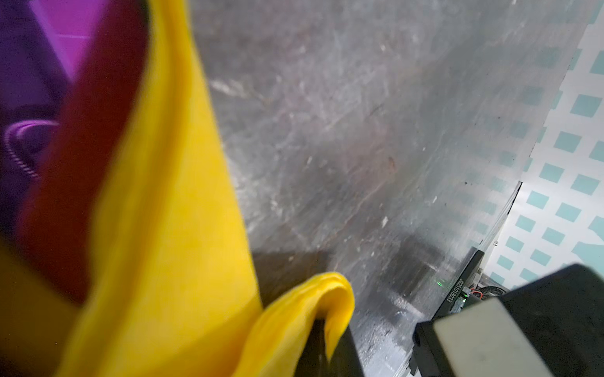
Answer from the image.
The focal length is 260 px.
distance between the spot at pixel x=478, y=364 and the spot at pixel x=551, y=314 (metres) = 0.022
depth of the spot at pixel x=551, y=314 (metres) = 0.061
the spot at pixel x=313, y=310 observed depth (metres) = 0.079
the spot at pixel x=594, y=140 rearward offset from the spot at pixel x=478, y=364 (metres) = 0.317
